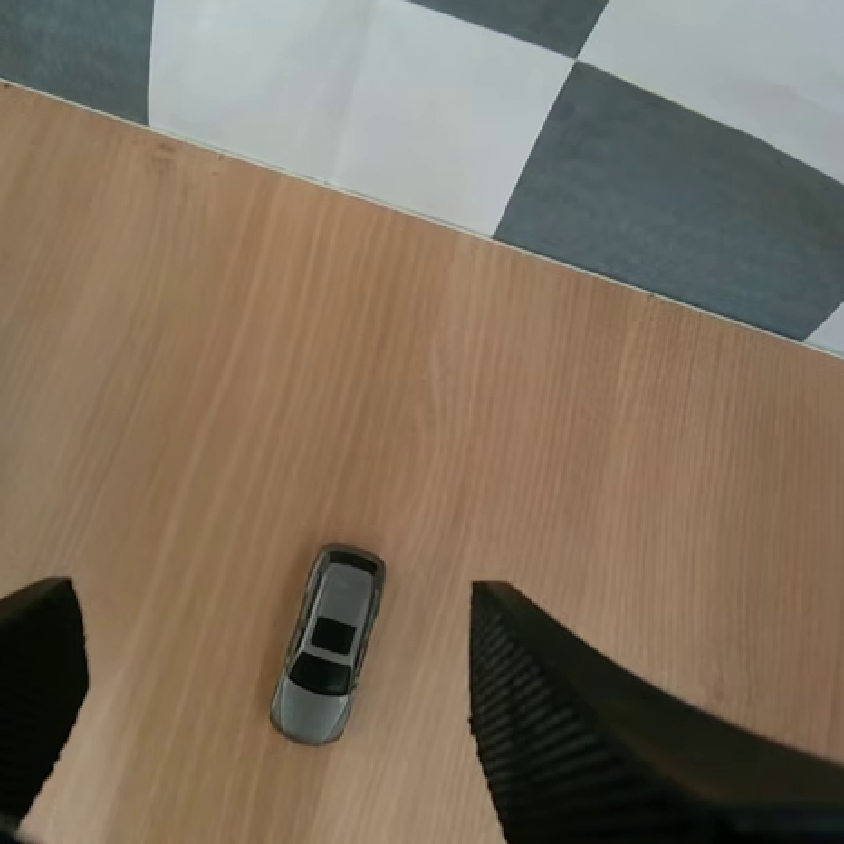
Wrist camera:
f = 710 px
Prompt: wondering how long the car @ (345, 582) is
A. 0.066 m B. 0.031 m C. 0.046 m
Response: A

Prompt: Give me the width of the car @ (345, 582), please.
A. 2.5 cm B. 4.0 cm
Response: A

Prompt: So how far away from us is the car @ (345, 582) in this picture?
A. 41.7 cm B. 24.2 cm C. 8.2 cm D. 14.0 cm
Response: B

